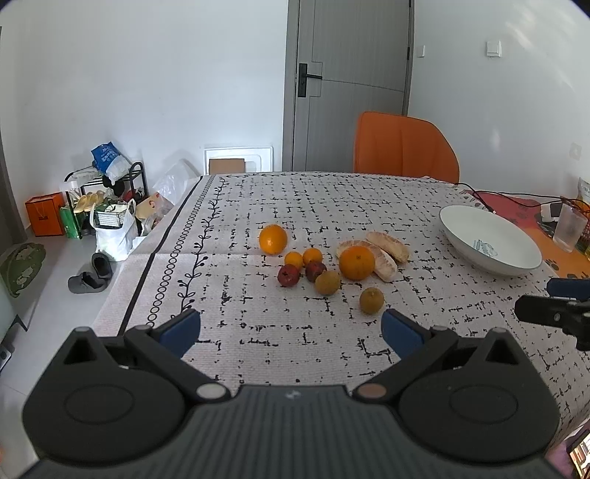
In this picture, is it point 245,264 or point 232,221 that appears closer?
point 245,264

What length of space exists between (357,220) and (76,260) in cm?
193.1

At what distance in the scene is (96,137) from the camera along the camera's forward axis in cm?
152.0

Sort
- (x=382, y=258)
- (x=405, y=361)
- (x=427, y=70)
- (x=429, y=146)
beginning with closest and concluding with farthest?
(x=405, y=361) < (x=382, y=258) < (x=429, y=146) < (x=427, y=70)

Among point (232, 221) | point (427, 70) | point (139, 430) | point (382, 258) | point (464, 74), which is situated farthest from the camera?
point (427, 70)

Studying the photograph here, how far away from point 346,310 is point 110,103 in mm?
2064

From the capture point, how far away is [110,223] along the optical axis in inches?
56.58

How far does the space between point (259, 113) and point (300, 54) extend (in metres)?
0.488

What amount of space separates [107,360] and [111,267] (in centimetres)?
179.1

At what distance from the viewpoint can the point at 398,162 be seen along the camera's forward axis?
3.085ft

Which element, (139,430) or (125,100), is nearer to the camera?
(139,430)

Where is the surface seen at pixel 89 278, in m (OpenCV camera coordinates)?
(-1.209, 0.186, 1.286)

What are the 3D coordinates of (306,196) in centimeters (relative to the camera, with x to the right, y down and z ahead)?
(2.5, -9.6, 52.7)

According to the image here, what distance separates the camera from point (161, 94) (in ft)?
4.825

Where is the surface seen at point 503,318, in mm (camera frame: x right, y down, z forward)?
(263, 90, 260)

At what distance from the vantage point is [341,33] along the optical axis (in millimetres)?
1380

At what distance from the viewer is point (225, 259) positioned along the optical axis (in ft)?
1.129

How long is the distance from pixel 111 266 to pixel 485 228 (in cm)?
186.1

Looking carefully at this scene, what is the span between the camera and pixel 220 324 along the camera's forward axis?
0.251 meters

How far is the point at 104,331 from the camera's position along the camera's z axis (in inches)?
8.91

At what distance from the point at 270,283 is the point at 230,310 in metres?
0.062

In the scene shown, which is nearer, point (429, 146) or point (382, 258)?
point (382, 258)

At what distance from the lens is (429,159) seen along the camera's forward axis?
940 millimetres
